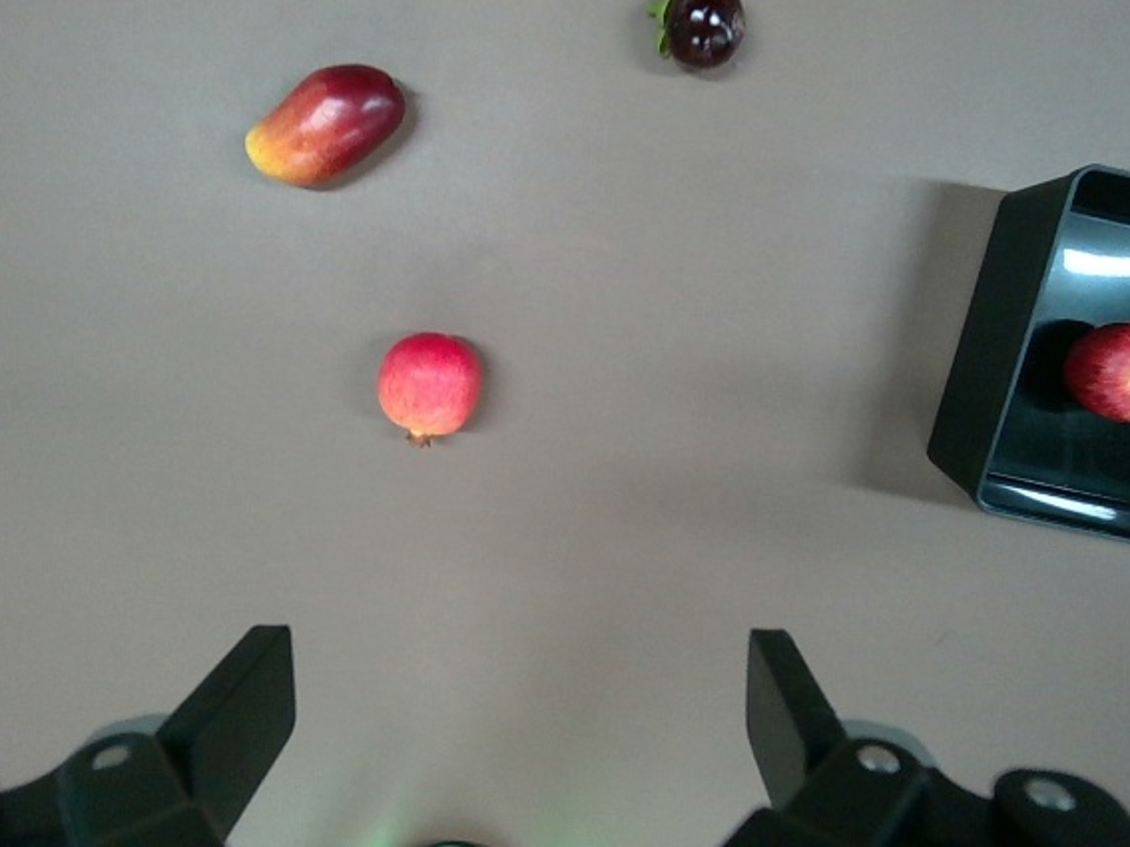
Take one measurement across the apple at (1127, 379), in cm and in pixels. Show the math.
True size ≈ 7.2 cm
Endpoints: (1127, 323), (1127, 421)
Size in the image = 421 - 323 = 98 px
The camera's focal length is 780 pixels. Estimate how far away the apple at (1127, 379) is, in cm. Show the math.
Distance from the camera = focal length * true size / size in the image = 780 * 7.2 / 98 = 57.3 cm
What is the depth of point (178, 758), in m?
0.111
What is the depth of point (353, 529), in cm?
65.3
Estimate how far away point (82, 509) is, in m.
0.654
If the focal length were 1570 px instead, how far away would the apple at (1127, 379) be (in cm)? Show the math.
Distance from the camera = focal length * true size / size in the image = 1570 * 7.2 / 98 = 115.3 cm
